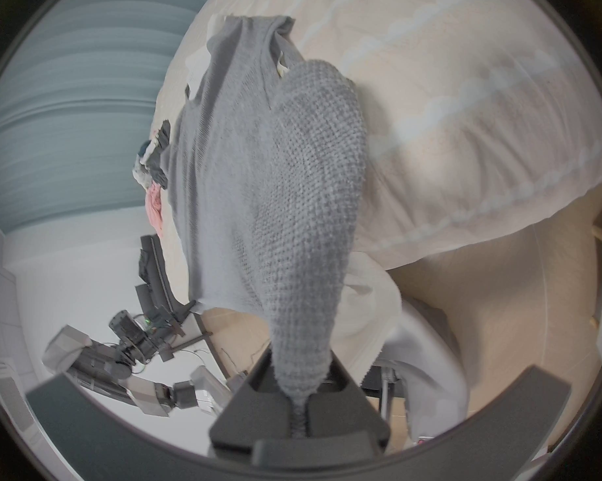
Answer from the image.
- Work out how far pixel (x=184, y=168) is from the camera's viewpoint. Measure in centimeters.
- I'd estimate 30.5 cm.
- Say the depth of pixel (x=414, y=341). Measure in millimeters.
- The camera is 265 mm from pixel (x=414, y=341).
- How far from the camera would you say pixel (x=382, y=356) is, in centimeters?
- Close to 29.9 cm.
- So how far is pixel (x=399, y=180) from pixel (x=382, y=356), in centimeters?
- Looks like 36.4 cm.
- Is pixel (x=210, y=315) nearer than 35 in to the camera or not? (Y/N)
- N
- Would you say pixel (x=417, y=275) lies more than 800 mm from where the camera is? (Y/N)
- N
